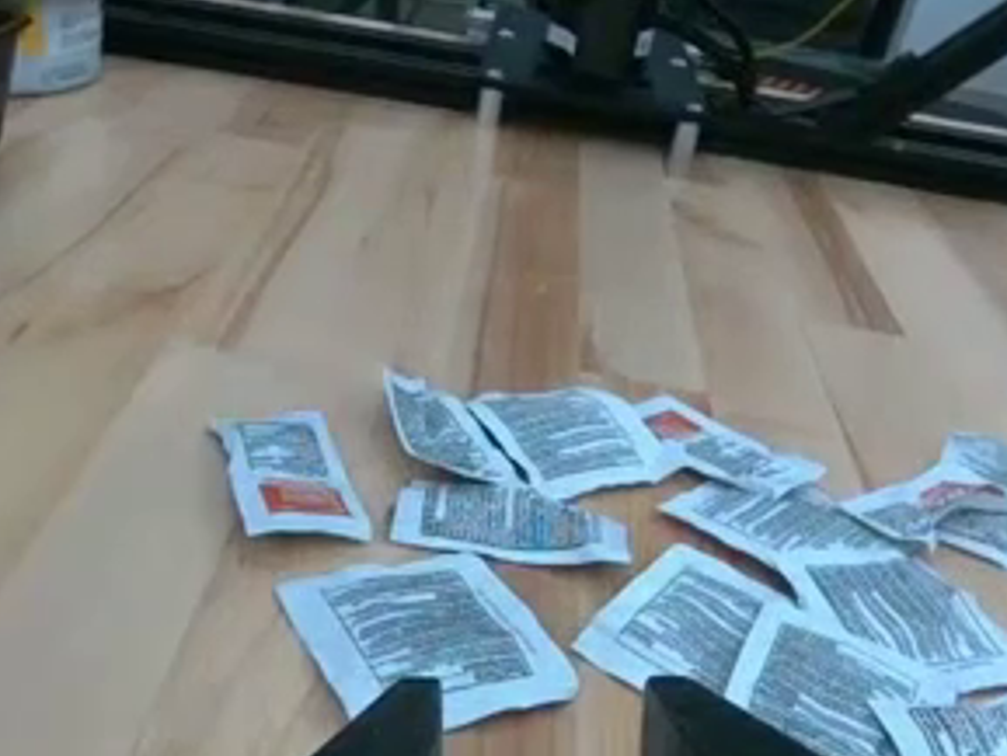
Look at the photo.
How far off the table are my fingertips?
3.6 inches
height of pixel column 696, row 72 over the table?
1.4 inches
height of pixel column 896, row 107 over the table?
1.5 inches
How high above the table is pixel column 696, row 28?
2.2 inches
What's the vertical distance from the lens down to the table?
6.6 inches
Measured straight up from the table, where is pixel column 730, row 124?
0.7 inches
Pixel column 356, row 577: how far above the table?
0.0 inches
